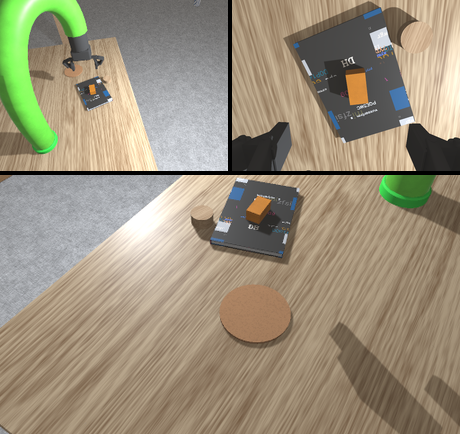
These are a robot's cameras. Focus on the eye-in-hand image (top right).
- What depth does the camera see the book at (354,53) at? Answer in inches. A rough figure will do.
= 10
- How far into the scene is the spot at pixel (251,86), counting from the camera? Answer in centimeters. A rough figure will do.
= 28
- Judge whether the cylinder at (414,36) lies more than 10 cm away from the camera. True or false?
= True
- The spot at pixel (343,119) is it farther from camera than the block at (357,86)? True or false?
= True
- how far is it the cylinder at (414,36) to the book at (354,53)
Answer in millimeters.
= 78
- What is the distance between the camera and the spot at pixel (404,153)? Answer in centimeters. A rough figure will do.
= 33
